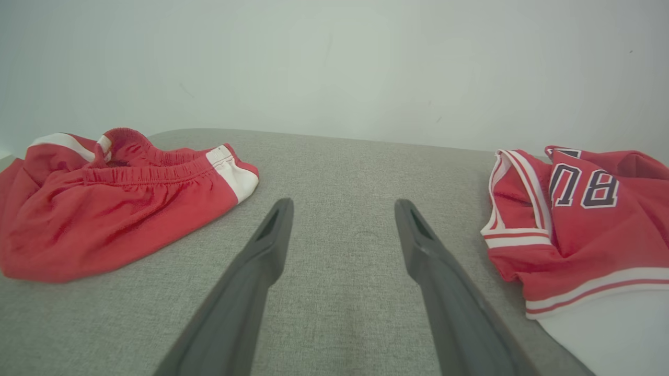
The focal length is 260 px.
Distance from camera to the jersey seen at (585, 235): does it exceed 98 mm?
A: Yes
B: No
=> A: Yes
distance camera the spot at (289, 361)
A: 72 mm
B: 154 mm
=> B: 154 mm
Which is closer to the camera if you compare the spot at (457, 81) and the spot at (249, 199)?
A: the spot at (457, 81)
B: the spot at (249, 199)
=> B: the spot at (249, 199)
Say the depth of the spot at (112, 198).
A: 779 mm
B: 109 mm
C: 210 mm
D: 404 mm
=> C: 210 mm
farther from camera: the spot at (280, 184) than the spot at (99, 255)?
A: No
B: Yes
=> B: Yes
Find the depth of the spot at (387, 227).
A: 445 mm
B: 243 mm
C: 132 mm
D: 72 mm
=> B: 243 mm
